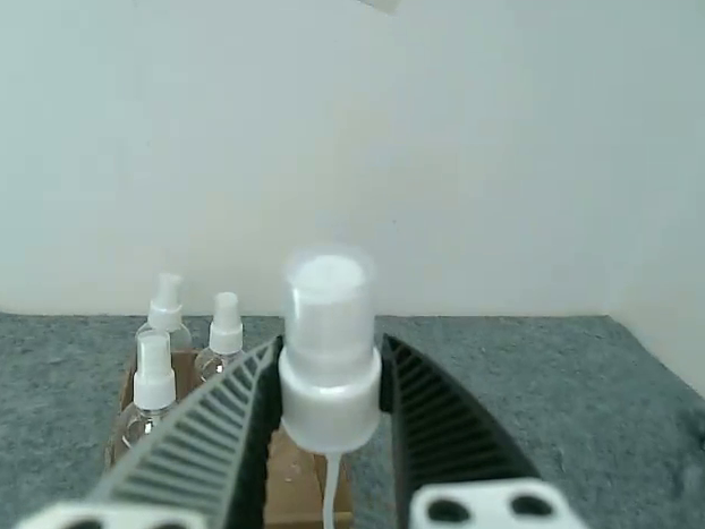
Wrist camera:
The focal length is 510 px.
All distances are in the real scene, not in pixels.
Q1. What is the Euclidean distance between the spot at (x=229, y=429) and the spot at (x=387, y=269)? Answer in a sentence.
A1. Measured point to point, the spot at (x=229, y=429) and the spot at (x=387, y=269) are 57.9 centimetres apart.

Q2. How far is the spot at (x=23, y=479) from where the picture was taken? Tell me briefly.
A2. The depth of the spot at (x=23, y=479) is 34.5 centimetres.

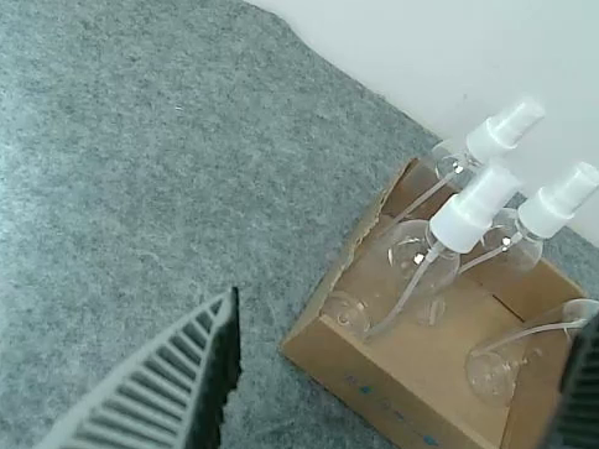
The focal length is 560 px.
Q3. What is the Euclidean distance between the spot at (x=109, y=199) and the spot at (x=8, y=53)? Answer in a sentence.
A3. Measured point to point, the spot at (x=109, y=199) and the spot at (x=8, y=53) are 11.7 centimetres apart.

Q4. How far is the spot at (x=162, y=183) from where the picture was taken? Tell me briefly.
A4. The depth of the spot at (x=162, y=183) is 35.4 centimetres.

